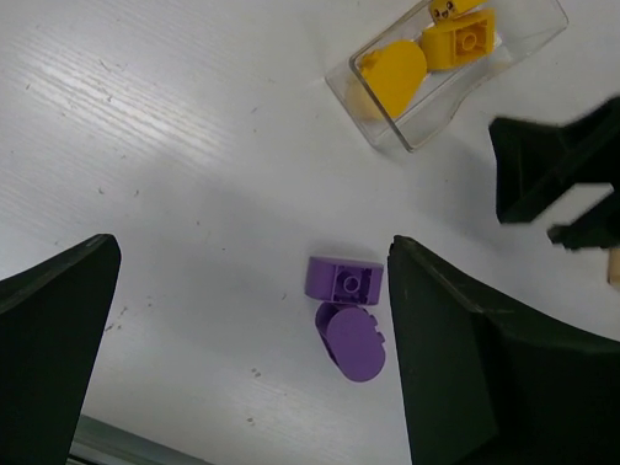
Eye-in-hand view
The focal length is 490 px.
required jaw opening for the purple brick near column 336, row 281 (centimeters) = 3.6
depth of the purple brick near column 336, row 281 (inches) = 15.1
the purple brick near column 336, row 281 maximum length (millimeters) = 61
